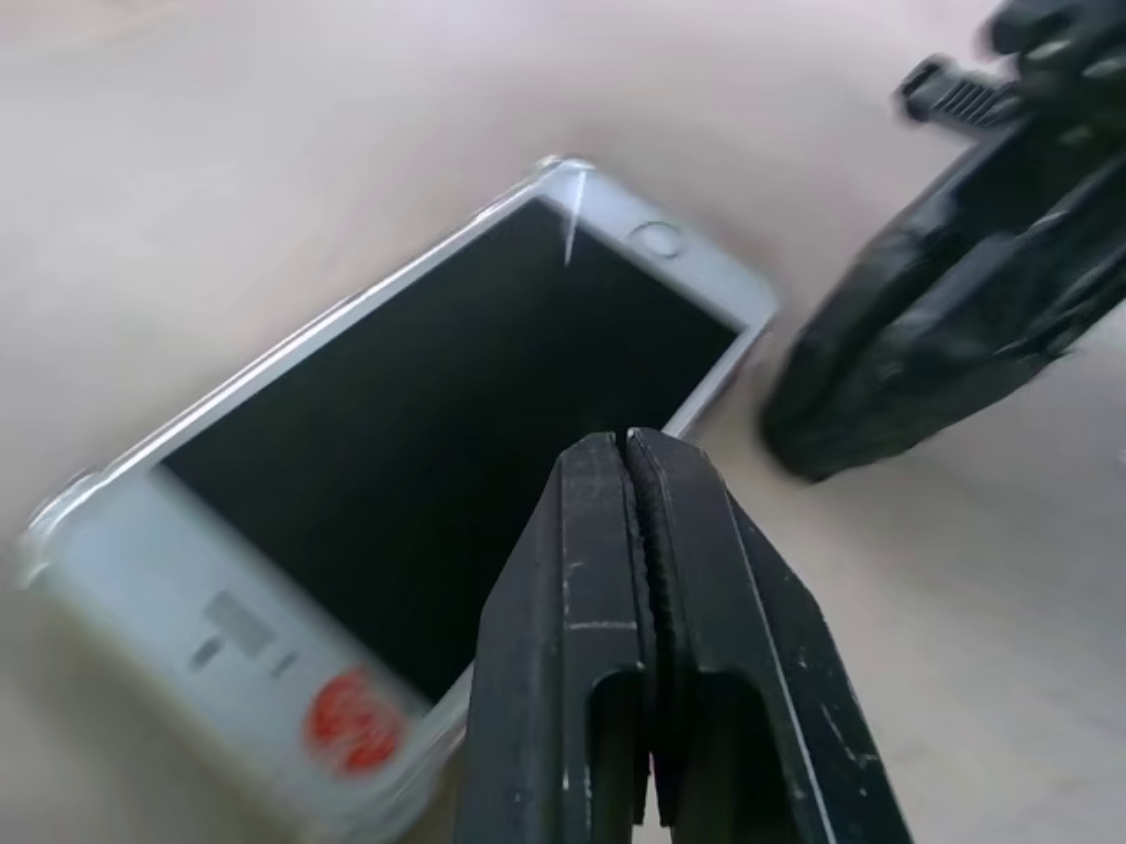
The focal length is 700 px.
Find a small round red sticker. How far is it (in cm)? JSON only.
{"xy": [354, 730], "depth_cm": 8.5}
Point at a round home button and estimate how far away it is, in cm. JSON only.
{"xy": [658, 238], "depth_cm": 15.1}
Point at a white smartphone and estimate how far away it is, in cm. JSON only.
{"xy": [291, 554], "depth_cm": 9.6}
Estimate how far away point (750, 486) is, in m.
0.13
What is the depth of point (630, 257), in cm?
14.6
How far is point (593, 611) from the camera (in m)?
0.06
